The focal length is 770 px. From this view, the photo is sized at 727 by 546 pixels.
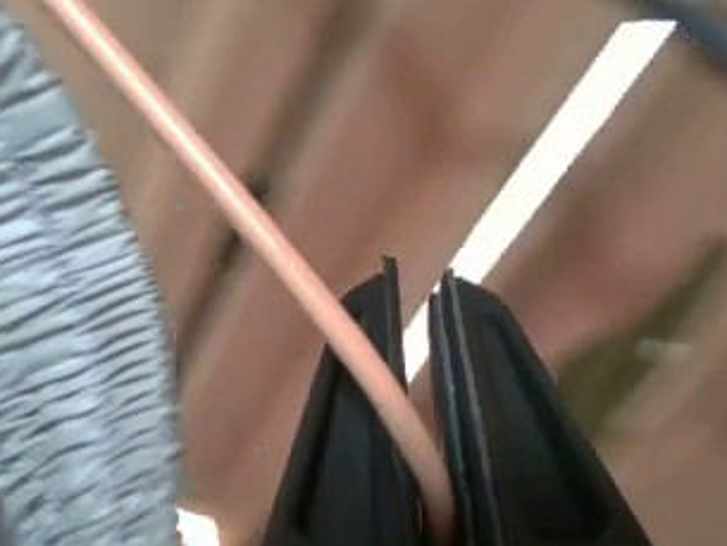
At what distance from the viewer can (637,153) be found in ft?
2.135

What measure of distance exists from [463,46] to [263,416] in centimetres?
51.8

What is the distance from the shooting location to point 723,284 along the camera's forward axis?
25.88 inches

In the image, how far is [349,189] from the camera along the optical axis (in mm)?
783

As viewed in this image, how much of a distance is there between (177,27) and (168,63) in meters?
0.045

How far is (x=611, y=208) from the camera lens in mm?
679

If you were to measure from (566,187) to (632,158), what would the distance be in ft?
0.201

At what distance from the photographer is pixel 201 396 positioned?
1.014m

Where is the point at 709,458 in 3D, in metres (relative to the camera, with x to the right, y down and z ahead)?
(0.329, 0.177, 0.720)

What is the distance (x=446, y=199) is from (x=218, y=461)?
1.735 ft

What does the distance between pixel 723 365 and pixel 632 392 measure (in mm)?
87

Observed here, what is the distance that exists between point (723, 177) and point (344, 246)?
363mm

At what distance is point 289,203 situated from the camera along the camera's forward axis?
2.736 ft

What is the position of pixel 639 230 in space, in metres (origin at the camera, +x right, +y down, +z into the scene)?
(0.241, -0.037, 0.676)

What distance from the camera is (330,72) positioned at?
29.58 inches

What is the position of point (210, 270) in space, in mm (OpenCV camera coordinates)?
(-184, -2, 935)

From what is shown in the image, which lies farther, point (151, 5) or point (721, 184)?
point (151, 5)

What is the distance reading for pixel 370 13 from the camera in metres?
0.709

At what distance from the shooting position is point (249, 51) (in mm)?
807
